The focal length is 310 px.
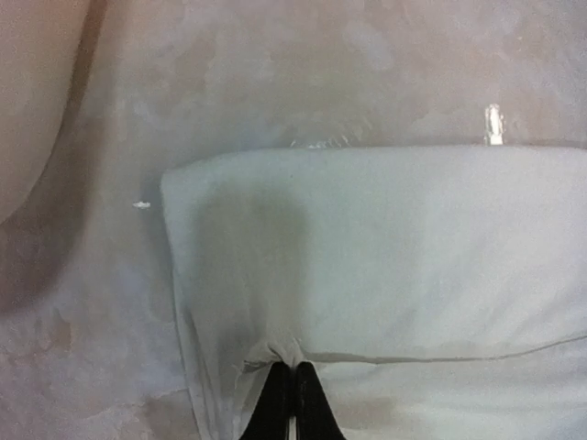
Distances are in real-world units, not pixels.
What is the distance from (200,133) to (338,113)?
0.053 metres

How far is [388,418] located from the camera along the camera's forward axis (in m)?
0.115

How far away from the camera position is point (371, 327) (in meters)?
0.112

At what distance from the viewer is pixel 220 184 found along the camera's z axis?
0.363 ft

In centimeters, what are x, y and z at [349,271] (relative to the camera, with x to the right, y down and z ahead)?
(2.1, 2.1, 11.2)

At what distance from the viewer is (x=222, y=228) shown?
111 mm

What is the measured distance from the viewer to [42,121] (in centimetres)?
9.3

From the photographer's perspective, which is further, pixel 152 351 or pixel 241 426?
pixel 152 351

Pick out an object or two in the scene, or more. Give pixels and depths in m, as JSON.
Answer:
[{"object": "white T-shirt", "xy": [385, 247], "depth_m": 0.112}]

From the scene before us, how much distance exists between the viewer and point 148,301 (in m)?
0.112

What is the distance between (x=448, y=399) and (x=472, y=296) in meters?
0.052

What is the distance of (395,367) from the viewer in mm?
114

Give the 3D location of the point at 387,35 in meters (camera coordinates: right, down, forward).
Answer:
(0.041, -0.076, 0.113)

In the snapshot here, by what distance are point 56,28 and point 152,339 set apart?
5.20 inches

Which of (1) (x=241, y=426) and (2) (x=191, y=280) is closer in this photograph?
(1) (x=241, y=426)

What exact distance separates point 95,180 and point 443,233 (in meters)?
0.141

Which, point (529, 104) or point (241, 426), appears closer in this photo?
point (241, 426)

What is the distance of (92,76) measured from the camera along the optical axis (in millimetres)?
109
